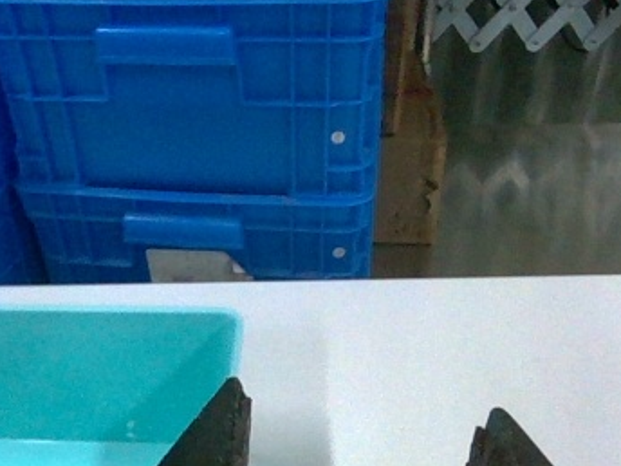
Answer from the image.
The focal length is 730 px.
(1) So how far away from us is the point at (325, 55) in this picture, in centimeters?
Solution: 56.6 cm
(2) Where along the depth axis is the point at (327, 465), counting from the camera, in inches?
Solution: 17.2 in
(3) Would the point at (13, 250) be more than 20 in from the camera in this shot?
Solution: Yes
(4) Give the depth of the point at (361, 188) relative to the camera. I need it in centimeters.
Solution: 62.2 cm
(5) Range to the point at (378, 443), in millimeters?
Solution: 451 mm
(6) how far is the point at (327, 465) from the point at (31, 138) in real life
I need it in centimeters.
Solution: 33.9 cm
